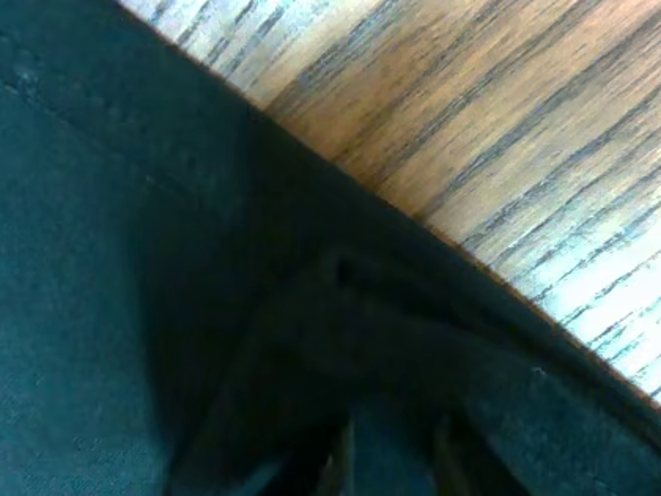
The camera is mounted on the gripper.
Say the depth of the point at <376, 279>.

8.2 cm or so.

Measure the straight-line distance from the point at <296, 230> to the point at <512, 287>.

Around 3.7 cm.

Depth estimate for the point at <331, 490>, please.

Close to 7.4 cm.

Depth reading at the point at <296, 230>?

Depth: 8.2 cm.

